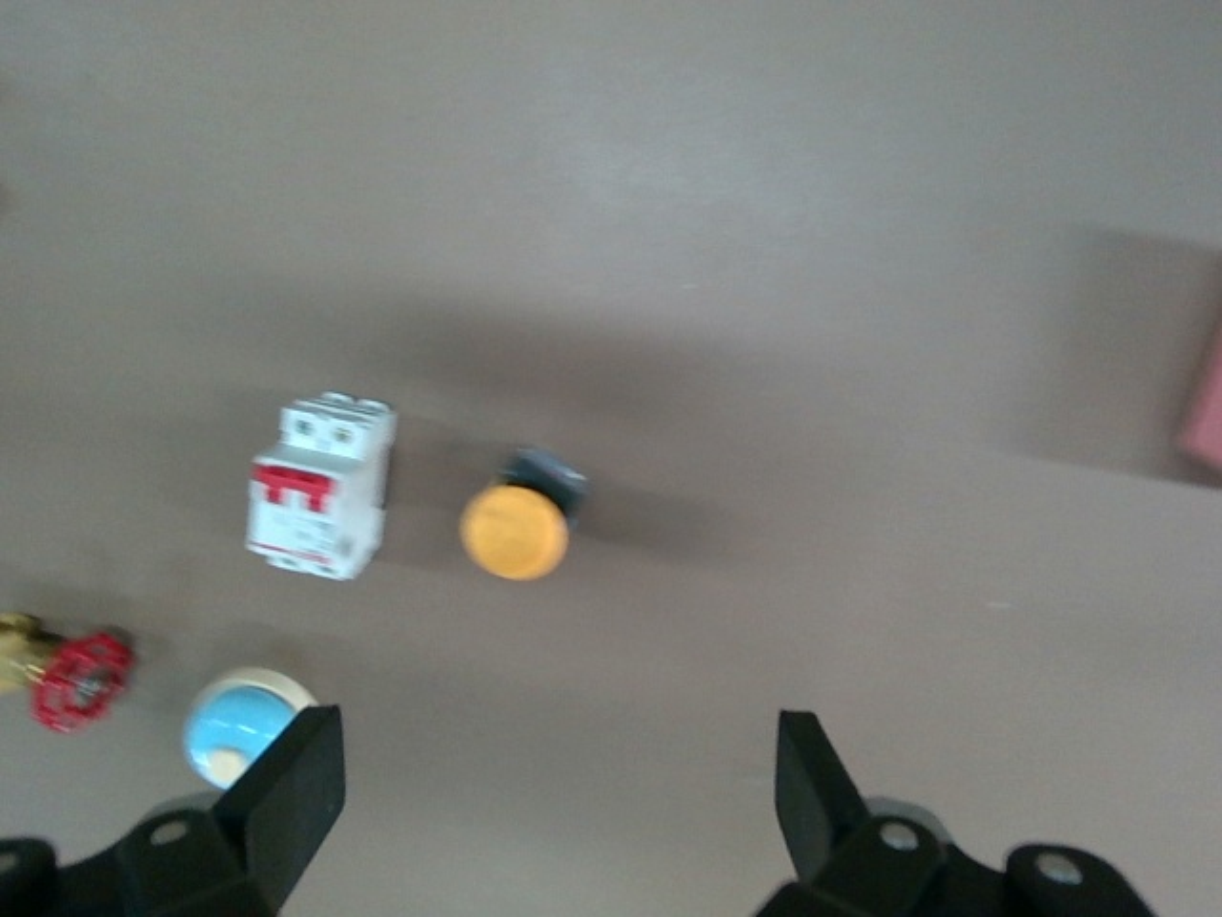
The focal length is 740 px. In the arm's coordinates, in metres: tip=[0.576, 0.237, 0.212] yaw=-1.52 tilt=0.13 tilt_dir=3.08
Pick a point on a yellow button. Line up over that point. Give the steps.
Yellow button: at (516, 533)
Where the gripper would land: (595, 476)
Offset right in the picture ≈ -0.029 m
Offset up in the picture ≈ -0.003 m
Picture right, in the arm's axes = (cos(yaw), sin(yaw)) = (cos(-1.52), sin(-1.52)) = (0.051, -0.999)
Picture up, in the arm's axes = (-sin(yaw), cos(yaw)) = (0.999, 0.051)
Move = offset right × picture right + offset up × picture up = -0.029 × (0.051, -0.999) + (-0.003) × (0.999, 0.051) = (-0.004, 0.029) m
Goal = tip + move = (0.576, 0.237) + (-0.004, 0.029) = (0.572, 0.266) m
Length of the move = √((-0.004)² + 0.029²) = 0.029 m
Already lined up (within 0.02 m)? 0.029 ≥ 0.02, so no
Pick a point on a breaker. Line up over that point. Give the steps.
Breaker: at (319, 482)
Where the gripper would land: (595, 476)
Offset right in the picture ≈ -0.111 m
Offset up in the picture ≈ 0.018 m
Picture right, in the arm's axes = (cos(yaw), sin(yaw)) = (cos(-1.52), sin(-1.52)) = (0.051, -0.999)
Picture up, in the arm's axes = (-sin(yaw), cos(yaw)) = (0.999, 0.051)
Move = offset right × picture right + offset up × picture up = -0.111 × (0.051, -0.999) + 0.018 × (0.999, 0.051) = (0.012, 0.112) m
Goal = tip + move = (0.576, 0.237) + (0.012, 0.112) = (0.588, 0.349) m
Length of the move = √(0.012² + 0.112²) = 0.113 m
Already lined up (within 0.02 m)? 0.113 ≥ 0.02, so no
